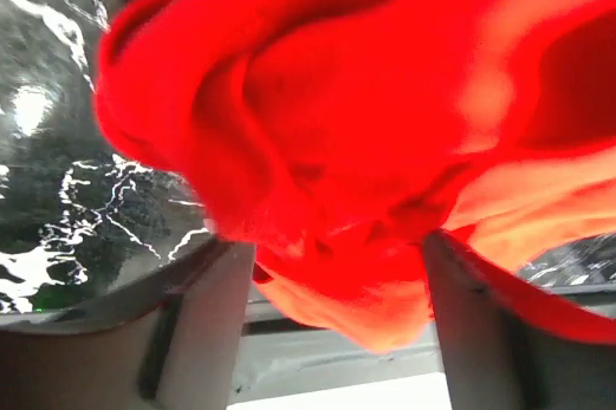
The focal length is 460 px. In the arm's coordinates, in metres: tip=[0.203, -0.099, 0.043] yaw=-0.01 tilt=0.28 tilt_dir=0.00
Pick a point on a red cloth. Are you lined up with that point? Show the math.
Red cloth: pixel (512, 90)
Where the gripper would land: (338, 230)
Gap right in the picture ≈ 0.049 m
Gap up in the picture ≈ 0.046 m
Picture right, in the arm's axes = (cos(yaw), sin(yaw)) = (cos(-0.01), sin(-0.01)) = (1.000, -0.010)
Picture up, in the arm's axes = (-sin(yaw), cos(yaw)) = (0.010, 1.000)
Move = gap right × picture right + gap up × picture up = 0.049 × (1.000, -0.010) + 0.046 × (0.010, 1.000) = (0.049, 0.046) m
Goal = tip + move = (0.203, -0.099) + (0.049, 0.046) = (0.252, -0.053) m
Length of the move = √(0.049² + 0.046²) = 0.067 m
Lined up (within 0.02 m)? 0.067 ≥ 0.02, so no
